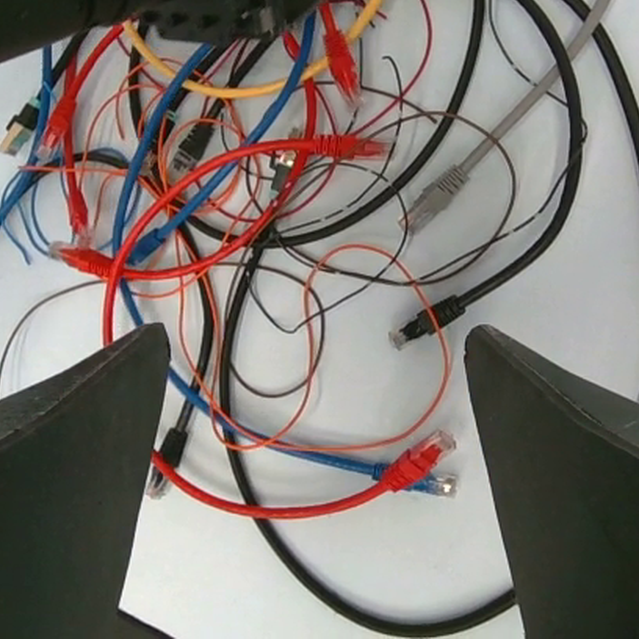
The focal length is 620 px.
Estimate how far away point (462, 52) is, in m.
0.334
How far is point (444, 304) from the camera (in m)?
0.317
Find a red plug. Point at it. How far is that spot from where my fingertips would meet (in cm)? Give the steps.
Where the fingertips would meet: pixel (315, 336), depth ≈ 14.9 cm
Red plug: pixel (423, 458), depth ≈ 30.4 cm
Ahead = object depth - fingertip depth = 30.4 - 14.9 = 15.5 cm
Right of the fingertips ≈ 5.3 cm
Down from the fingertips ≈ 7.8 cm
Total distance = √(ahead² + right² + down²) = √(15.5² + 5.3² + 7.8²) = 18.1 cm
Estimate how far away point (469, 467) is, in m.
0.317
